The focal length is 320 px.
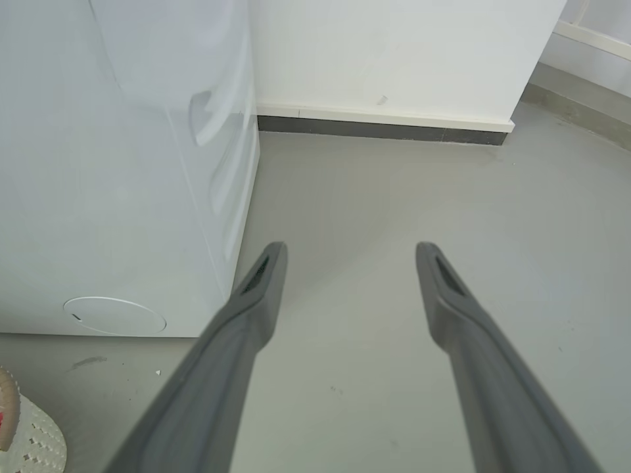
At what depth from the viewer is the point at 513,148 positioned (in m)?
0.889

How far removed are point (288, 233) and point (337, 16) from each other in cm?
48.0

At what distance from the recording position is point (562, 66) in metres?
1.181

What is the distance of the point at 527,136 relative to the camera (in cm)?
93.9

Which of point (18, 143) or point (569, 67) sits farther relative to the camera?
point (569, 67)

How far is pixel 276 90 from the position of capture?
0.818 meters

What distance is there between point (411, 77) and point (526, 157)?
1.355ft

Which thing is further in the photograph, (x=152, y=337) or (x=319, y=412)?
(x=152, y=337)

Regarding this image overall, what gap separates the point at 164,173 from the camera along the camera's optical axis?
0.905 feet

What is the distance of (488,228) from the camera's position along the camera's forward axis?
67.2 centimetres

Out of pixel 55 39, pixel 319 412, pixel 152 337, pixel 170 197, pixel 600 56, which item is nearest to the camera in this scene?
pixel 55 39

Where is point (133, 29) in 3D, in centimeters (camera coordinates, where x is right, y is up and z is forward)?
(-11.6, 13.3, 21.4)

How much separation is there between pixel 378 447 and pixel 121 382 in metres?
0.350

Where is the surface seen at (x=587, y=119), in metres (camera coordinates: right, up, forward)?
(0.919, 0.396, 0.991)

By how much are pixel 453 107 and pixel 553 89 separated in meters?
0.573

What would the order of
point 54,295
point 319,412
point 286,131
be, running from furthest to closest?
point 286,131
point 319,412
point 54,295

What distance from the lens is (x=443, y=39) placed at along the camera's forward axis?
70.1 cm

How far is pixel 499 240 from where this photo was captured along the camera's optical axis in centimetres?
64.9

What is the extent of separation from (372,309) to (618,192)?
0.779 meters

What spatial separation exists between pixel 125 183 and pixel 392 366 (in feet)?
1.348

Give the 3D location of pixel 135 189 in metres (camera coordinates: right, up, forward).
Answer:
(-0.137, 0.036, 0.260)

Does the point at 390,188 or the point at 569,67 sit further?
the point at 569,67

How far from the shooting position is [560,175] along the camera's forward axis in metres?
0.813
